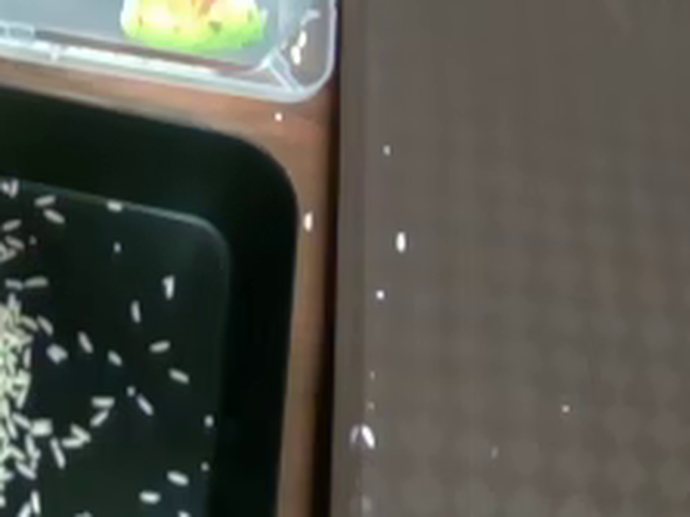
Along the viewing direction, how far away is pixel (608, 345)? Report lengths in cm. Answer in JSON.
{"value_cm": 38.0}
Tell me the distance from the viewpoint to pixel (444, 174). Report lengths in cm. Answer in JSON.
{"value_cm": 38.8}
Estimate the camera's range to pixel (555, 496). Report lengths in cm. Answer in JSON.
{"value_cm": 34.7}
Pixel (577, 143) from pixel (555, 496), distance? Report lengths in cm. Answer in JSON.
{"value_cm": 14.1}
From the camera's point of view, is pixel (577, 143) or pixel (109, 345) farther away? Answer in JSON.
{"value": "pixel (577, 143)"}
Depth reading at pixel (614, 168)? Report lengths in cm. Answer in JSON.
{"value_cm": 41.8}
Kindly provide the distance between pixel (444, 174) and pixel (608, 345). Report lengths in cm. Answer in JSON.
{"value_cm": 8.2}
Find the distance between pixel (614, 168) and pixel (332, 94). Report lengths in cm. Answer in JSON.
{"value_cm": 11.2}
